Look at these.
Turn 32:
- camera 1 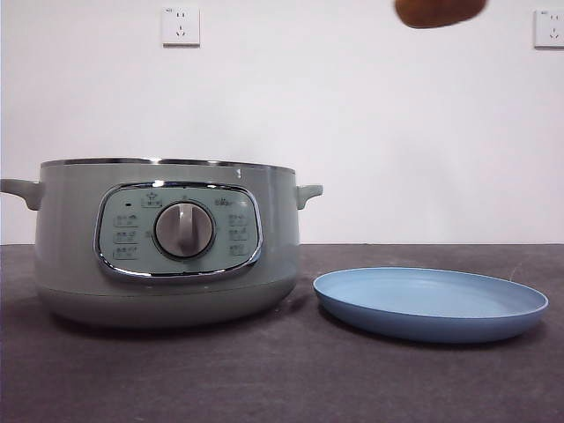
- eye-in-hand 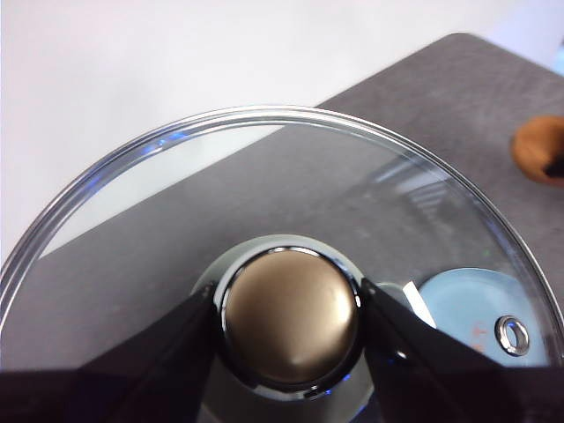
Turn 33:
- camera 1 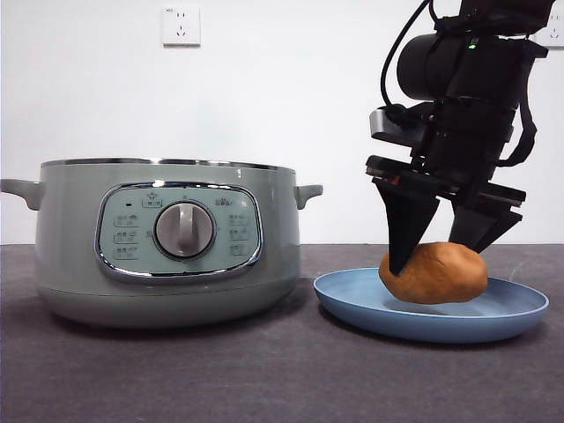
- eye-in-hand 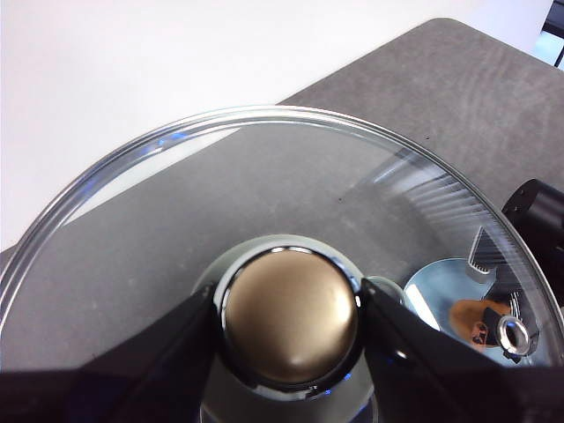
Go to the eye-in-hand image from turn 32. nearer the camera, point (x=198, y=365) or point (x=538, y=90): point (x=198, y=365)
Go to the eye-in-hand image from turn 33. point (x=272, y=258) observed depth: 0.11m
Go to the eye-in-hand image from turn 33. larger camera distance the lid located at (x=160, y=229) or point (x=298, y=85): point (x=298, y=85)
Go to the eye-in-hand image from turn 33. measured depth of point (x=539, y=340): 0.18m
